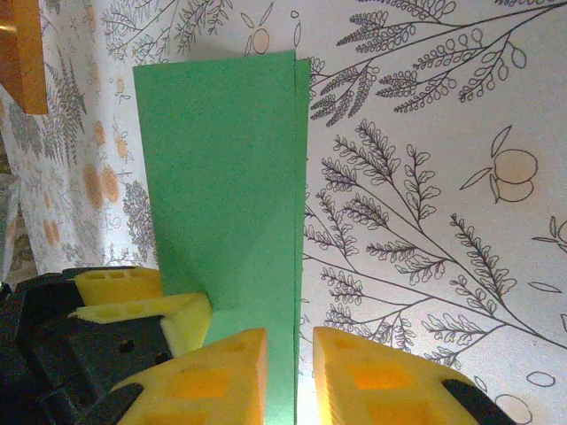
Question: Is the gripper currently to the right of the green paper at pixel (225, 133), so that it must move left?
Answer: yes

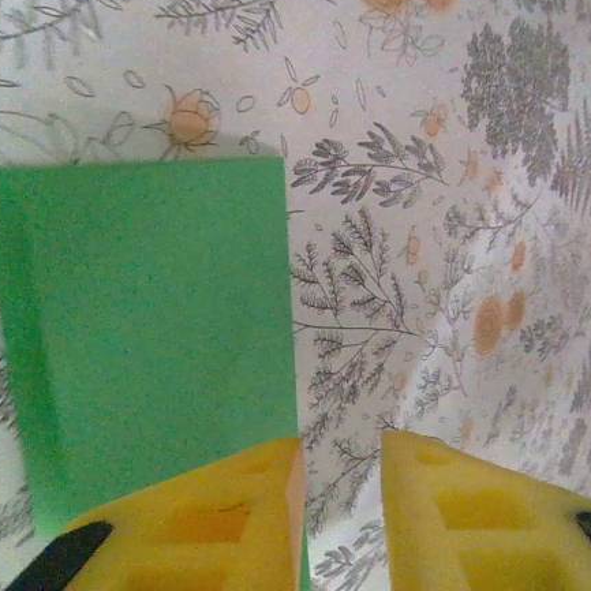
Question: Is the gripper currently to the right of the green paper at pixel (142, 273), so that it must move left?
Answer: yes

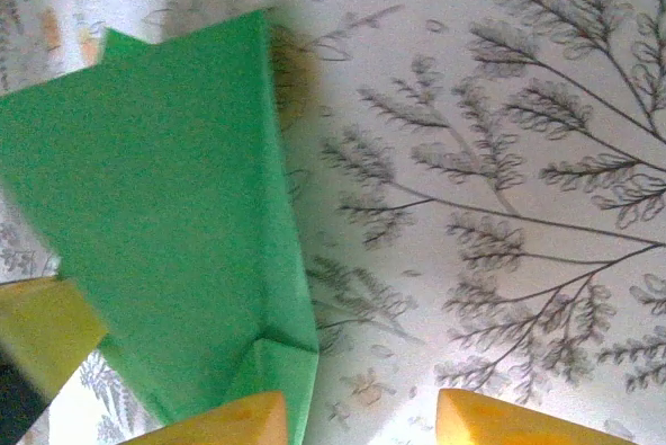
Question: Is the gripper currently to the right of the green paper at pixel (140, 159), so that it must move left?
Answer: yes

